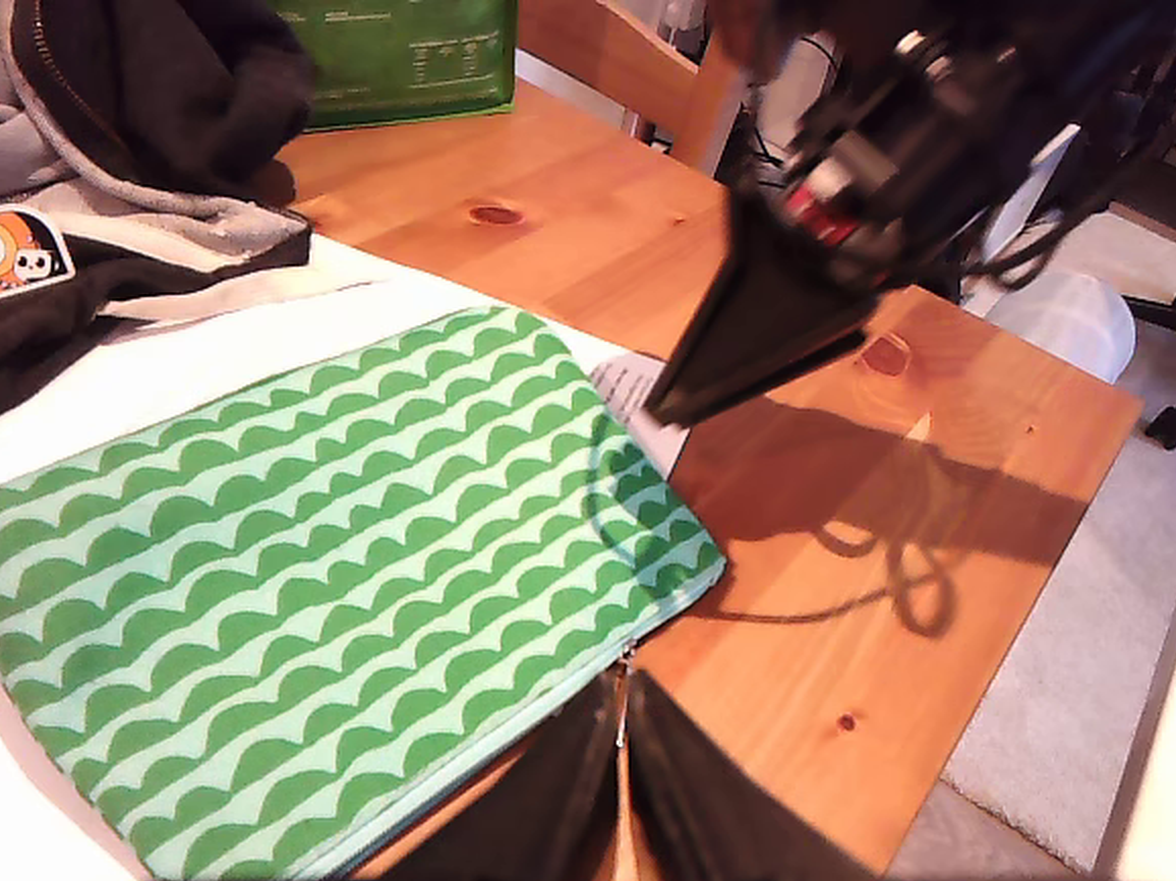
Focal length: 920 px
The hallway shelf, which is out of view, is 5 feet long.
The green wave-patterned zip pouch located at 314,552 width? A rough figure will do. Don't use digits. Six inches
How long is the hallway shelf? 5 feet long
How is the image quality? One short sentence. The image is brightly lit but somewhat soft and grainy.
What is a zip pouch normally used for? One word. Storage
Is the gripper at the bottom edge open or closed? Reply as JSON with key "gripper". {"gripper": "closed"}
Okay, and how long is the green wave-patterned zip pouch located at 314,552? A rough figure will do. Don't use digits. Nine inches
